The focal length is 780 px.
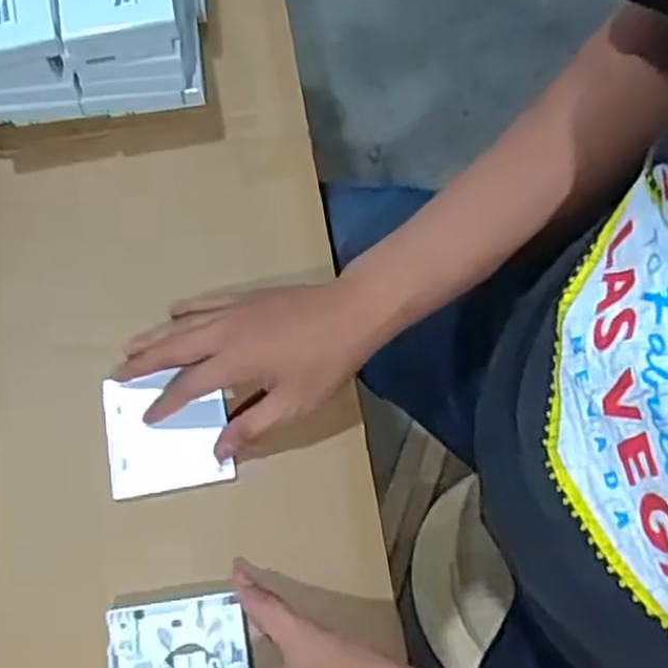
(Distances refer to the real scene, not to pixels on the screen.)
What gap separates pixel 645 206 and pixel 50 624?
1.604 feet

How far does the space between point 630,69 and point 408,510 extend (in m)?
0.911

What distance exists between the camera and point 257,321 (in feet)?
1.696

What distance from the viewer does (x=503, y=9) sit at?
5.701ft

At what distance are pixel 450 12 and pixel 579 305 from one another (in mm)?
1492

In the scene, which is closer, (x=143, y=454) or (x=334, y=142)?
(x=143, y=454)

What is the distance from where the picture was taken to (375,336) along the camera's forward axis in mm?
515

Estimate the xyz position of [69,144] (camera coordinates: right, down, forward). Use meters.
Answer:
(-0.226, -0.163, 0.625)

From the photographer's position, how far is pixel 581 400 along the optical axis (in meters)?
0.356

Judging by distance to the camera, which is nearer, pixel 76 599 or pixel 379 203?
pixel 76 599

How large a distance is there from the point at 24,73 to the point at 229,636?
42.2 cm

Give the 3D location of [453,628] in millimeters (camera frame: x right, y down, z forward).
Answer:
(162, 416, 1205)

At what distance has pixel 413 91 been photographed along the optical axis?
166.9cm

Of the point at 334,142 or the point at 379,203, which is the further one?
the point at 334,142

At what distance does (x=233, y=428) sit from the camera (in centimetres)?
53.1

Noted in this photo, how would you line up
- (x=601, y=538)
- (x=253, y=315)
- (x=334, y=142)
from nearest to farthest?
(x=601, y=538) < (x=253, y=315) < (x=334, y=142)

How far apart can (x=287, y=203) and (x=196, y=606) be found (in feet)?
0.984

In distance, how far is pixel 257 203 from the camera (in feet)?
1.989

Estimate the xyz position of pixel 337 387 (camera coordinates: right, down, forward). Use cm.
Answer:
(-0.1, 3.3, 52.9)

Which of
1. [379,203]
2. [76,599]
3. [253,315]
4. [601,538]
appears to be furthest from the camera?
[379,203]

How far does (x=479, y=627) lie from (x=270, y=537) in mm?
392

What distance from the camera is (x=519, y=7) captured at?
5.742 ft

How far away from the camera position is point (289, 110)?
700 millimetres
